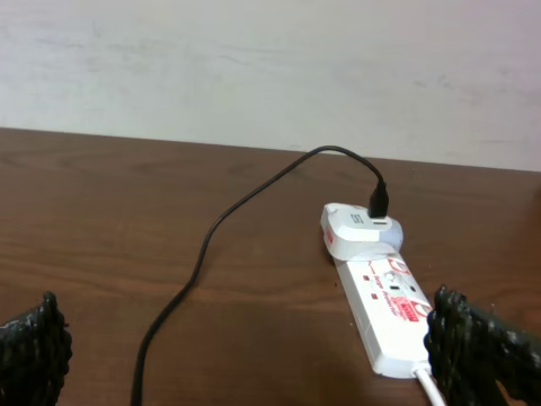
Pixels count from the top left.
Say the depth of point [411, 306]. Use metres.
0.318 m
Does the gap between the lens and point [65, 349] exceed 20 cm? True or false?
false
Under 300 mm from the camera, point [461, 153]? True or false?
false
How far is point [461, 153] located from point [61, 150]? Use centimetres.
67.2 cm
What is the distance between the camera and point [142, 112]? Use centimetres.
58.0 cm
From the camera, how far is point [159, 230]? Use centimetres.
40.5 cm
